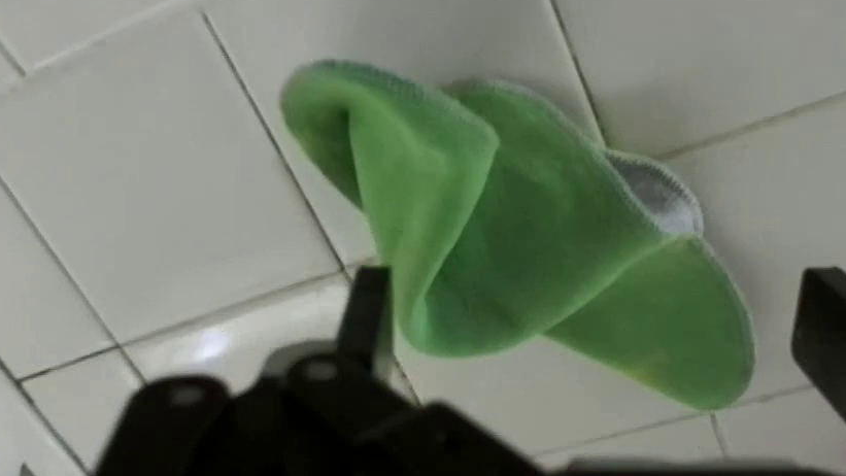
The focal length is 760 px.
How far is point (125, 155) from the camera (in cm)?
28.5
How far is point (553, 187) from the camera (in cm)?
23.8
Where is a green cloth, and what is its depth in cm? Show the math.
Location: (537, 226)
Opposite edges: (493, 352), (543, 100)
Size in the image = sqrt((543 - 493)^2 + (352 - 100)^2) = 257 px
Real size ≈ 8.4 cm
Distance = focal length * real size / size in the image = 760 * 8.4 / 257 = 24.8 cm
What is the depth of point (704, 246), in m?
0.259
